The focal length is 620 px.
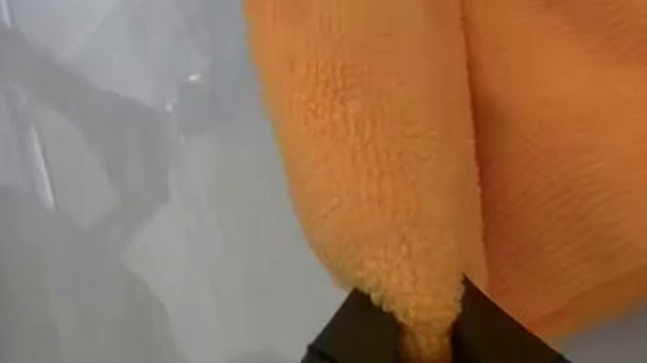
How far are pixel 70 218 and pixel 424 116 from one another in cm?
19.0

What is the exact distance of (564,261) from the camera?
118 millimetres

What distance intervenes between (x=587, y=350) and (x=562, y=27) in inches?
2.69

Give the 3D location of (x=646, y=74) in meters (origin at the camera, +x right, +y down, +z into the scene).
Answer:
(0.063, -0.021, 0.116)

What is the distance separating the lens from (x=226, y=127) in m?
0.199

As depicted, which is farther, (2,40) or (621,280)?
(2,40)

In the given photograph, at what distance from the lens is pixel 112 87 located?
0.791 feet

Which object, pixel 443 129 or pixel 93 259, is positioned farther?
pixel 93 259

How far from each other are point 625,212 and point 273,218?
3.98 inches

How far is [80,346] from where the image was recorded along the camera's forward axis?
0.242 m

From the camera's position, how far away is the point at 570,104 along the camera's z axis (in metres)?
0.120

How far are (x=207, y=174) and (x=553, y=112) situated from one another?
118 millimetres

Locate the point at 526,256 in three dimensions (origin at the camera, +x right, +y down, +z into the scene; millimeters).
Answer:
(41, 15, 122)

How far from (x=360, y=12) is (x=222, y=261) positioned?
106mm

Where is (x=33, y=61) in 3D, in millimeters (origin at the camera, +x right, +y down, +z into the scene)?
(-129, -53, 282)

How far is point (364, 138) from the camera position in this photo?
0.345 ft

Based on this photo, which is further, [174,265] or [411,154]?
[174,265]

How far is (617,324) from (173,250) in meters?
0.143

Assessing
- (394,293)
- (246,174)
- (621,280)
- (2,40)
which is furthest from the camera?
(2,40)

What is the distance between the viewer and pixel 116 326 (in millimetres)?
229

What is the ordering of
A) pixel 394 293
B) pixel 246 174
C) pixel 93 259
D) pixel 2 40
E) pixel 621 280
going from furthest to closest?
pixel 2 40 > pixel 93 259 > pixel 246 174 > pixel 621 280 > pixel 394 293

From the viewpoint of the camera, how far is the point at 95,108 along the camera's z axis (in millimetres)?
248

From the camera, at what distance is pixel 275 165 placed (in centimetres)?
18.4
